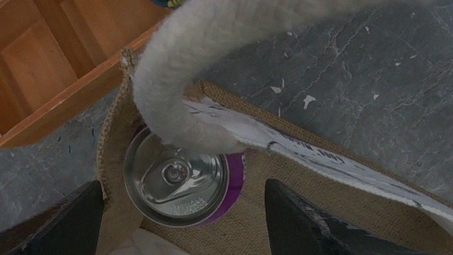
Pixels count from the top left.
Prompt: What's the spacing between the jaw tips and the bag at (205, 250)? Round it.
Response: About 16 cm.

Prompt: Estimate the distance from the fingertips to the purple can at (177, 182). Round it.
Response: 3 cm from the fingertips.

